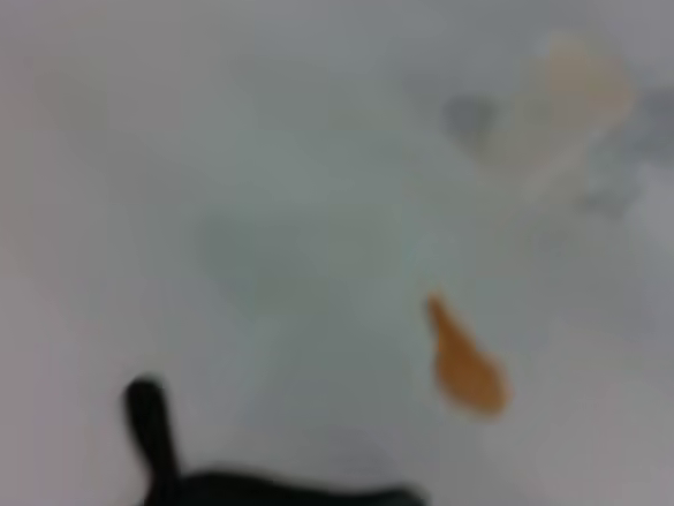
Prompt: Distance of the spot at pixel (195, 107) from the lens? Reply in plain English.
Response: In this image, the depth of the spot at pixel (195, 107) is roughly 42 cm.

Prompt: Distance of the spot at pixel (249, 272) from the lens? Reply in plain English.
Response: In this image, the depth of the spot at pixel (249, 272) is roughly 36 cm.

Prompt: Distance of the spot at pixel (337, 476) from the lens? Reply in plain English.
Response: In this image, the depth of the spot at pixel (337, 476) is roughly 32 cm.

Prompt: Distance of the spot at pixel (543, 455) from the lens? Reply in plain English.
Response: In this image, the depth of the spot at pixel (543, 455) is roughly 37 cm.

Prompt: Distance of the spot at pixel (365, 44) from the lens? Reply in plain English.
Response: In this image, the depth of the spot at pixel (365, 44) is roughly 53 cm.

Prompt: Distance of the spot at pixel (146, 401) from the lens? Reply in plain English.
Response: In this image, the depth of the spot at pixel (146, 401) is roughly 30 cm.

